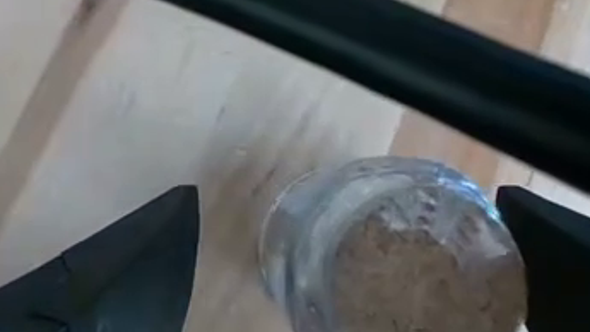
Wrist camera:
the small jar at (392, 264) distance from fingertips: 27 mm
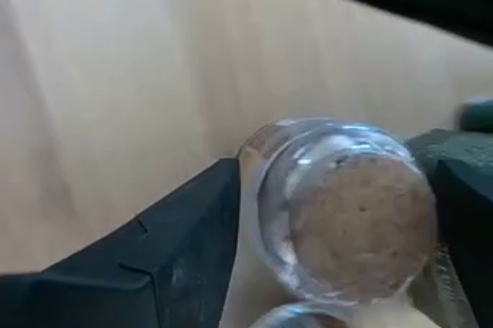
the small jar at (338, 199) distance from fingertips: 16 mm
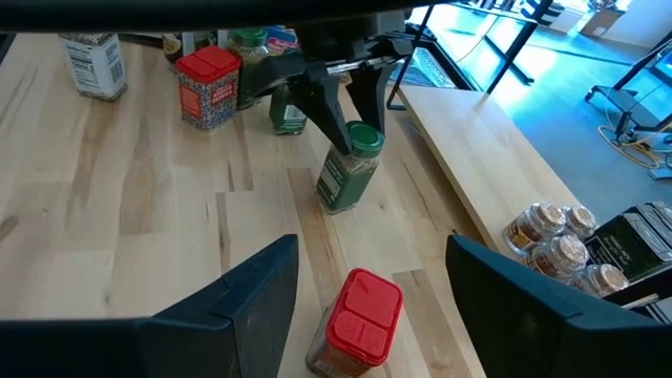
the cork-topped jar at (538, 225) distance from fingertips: 317 mm
